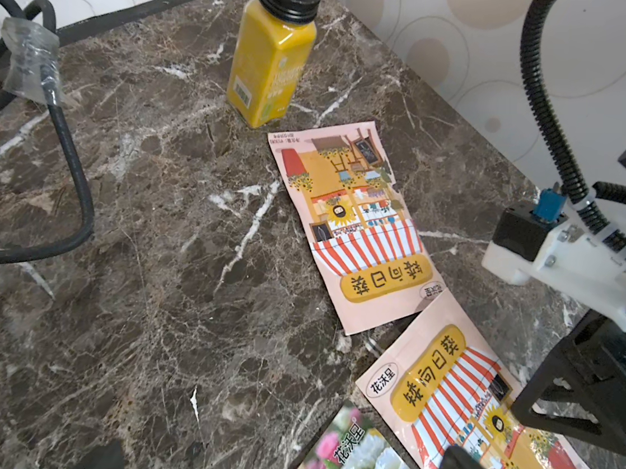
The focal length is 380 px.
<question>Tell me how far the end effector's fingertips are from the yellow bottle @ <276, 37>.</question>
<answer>9.8 inches</answer>
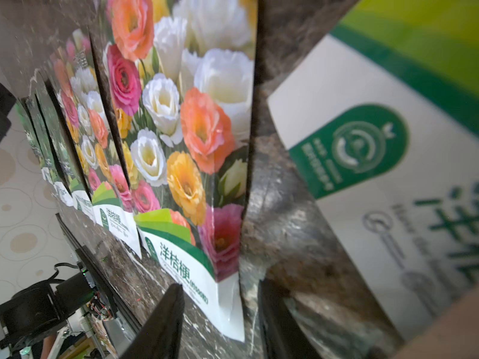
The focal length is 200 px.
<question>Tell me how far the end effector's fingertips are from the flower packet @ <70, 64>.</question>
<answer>7.6 inches</answer>
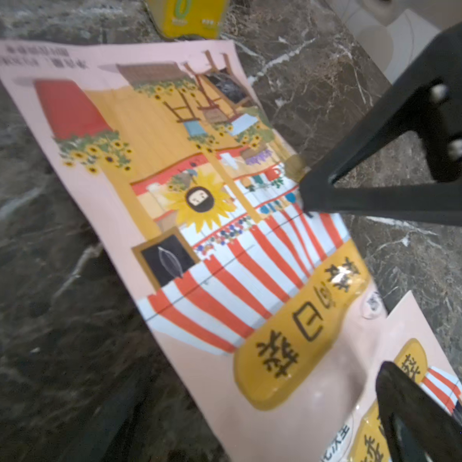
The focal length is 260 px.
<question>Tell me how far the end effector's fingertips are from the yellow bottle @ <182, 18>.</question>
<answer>7.3 inches</answer>
